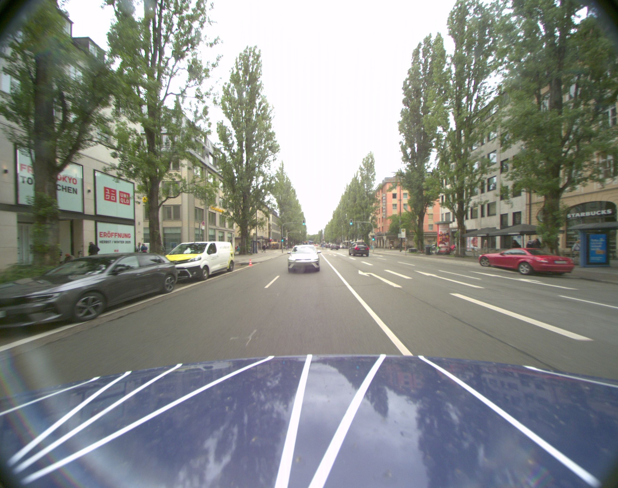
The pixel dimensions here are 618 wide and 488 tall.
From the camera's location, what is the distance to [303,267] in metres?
11.4

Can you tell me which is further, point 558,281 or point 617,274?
point 617,274

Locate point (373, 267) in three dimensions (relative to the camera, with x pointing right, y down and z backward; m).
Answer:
(4.23, 1.41, -14.56)

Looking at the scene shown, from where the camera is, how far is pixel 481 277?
33.9 feet

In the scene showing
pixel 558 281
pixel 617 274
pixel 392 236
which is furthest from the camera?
pixel 392 236

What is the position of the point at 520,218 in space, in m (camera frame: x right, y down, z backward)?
(26.21, -3.51, -27.06)

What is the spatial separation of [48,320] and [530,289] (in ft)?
43.6

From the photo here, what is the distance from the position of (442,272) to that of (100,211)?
25464 millimetres

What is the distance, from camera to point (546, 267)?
32.8 feet

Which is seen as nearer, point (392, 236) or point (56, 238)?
point (56, 238)

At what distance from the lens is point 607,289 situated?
7.96 m

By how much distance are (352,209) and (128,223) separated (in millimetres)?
66650

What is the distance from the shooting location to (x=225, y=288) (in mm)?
8618

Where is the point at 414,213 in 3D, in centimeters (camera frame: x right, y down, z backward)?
(1558, -489, -3245)

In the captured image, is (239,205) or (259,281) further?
(239,205)

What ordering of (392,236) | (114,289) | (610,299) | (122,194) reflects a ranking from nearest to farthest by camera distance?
1. (114,289)
2. (610,299)
3. (122,194)
4. (392,236)

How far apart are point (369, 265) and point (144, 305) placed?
13181mm

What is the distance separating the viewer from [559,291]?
7.35m

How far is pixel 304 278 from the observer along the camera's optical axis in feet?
34.7

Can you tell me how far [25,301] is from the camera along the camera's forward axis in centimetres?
401

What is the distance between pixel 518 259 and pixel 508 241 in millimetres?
21372

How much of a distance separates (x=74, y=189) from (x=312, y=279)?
62.5 ft

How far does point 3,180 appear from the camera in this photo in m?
12.2
